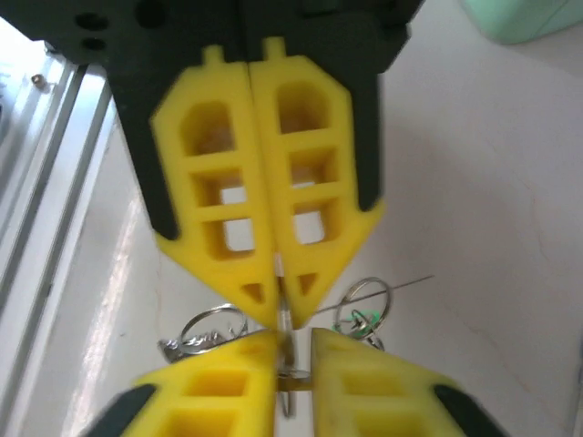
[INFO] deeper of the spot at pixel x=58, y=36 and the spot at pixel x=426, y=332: the spot at pixel x=426, y=332
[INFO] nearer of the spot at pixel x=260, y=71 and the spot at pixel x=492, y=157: the spot at pixel x=260, y=71
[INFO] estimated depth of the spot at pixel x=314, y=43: 6.8 centimeters
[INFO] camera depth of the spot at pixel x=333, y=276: 8.4 centimeters
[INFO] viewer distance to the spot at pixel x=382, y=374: 7.1 centimeters
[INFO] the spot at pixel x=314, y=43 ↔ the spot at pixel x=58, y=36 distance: 5.8 centimeters
